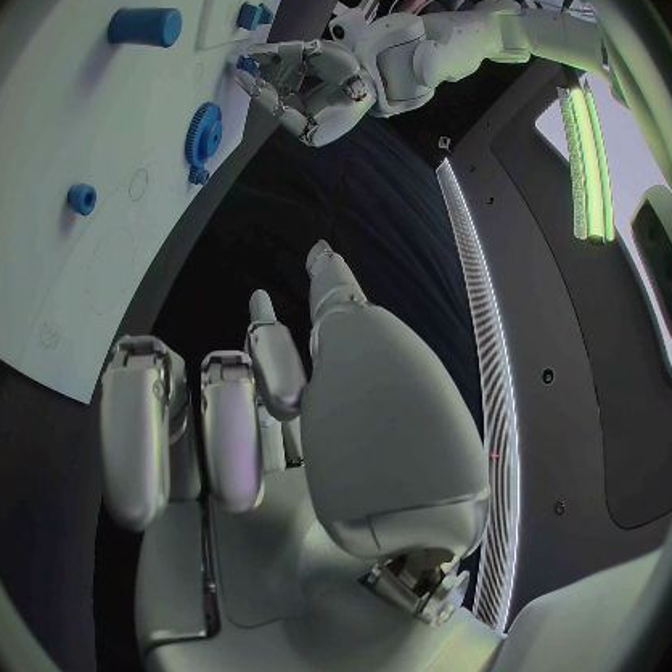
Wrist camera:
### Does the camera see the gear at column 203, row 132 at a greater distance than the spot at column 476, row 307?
No

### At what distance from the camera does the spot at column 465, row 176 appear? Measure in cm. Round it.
210 centimetres

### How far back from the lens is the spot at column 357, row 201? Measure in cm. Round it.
110 centimetres

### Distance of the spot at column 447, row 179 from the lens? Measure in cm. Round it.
238 centimetres

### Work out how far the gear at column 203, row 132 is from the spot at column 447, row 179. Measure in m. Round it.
3.12 metres

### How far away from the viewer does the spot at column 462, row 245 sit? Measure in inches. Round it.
82 inches

